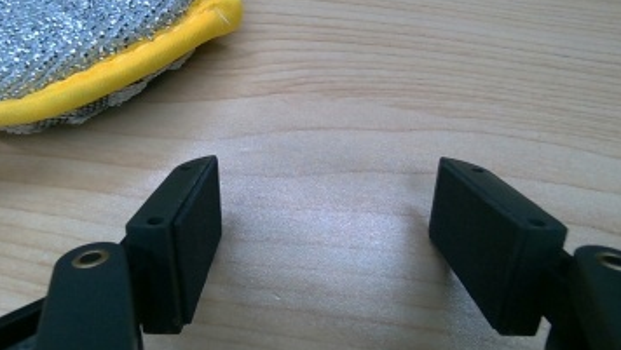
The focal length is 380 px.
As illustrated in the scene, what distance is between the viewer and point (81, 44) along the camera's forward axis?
0.329ft

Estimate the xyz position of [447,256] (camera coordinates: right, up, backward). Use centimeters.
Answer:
(3.5, -2.1, -9.8)

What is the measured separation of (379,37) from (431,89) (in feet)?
0.099

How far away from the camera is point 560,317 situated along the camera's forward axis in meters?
0.064

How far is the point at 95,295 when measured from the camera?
0.053m

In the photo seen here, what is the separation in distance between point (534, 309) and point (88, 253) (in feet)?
0.260

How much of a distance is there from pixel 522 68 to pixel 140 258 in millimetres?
144

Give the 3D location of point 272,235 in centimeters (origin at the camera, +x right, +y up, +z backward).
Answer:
(-1.1, -1.7, -10.9)

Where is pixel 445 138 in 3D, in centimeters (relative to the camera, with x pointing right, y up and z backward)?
(4.5, 1.2, -12.7)

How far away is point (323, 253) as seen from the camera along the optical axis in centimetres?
10.7

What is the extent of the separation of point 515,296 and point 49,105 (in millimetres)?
119

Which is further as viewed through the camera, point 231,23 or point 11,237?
point 231,23

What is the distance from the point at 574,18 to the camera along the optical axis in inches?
6.18

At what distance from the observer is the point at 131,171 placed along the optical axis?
0.116m

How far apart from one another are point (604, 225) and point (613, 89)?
0.057 m

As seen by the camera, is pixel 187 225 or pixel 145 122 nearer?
pixel 187 225

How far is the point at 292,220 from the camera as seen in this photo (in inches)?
4.37

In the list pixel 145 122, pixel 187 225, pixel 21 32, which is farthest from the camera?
pixel 145 122

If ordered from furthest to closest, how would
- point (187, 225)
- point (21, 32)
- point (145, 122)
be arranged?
point (145, 122) → point (21, 32) → point (187, 225)

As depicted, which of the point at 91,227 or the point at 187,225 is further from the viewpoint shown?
the point at 91,227

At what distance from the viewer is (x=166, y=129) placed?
12.3 cm

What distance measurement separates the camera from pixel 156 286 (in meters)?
0.065

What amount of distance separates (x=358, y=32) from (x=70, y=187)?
115mm
